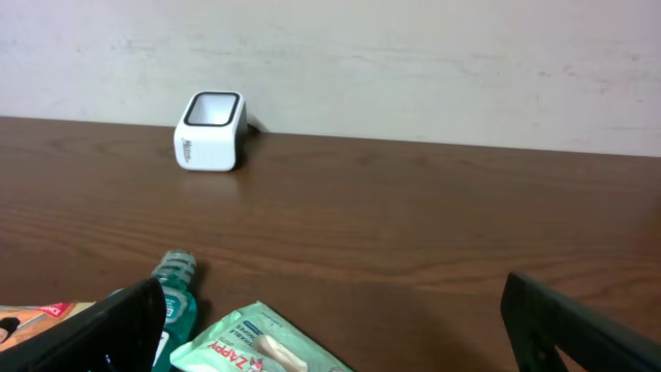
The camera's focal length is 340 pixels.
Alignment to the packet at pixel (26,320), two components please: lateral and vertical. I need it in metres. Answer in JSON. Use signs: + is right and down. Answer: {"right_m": -0.197, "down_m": 0.100}
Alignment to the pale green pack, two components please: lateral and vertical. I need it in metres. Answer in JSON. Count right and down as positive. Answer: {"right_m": -0.069, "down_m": 0.116}
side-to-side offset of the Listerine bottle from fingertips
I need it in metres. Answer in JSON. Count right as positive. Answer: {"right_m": -0.131}
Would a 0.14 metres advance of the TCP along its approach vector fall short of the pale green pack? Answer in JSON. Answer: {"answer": false}
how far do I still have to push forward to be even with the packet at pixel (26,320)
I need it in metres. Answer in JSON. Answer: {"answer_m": 0.087}
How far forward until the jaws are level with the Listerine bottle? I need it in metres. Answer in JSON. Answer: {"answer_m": 0.151}
